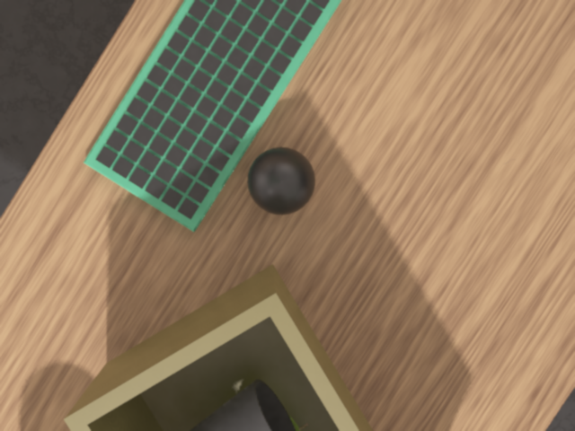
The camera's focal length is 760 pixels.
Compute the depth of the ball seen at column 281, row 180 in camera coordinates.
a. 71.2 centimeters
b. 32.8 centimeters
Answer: a.
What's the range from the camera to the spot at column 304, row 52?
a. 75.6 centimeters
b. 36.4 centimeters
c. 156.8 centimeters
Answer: a.
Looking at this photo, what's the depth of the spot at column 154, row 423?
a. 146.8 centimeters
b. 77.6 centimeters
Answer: b.
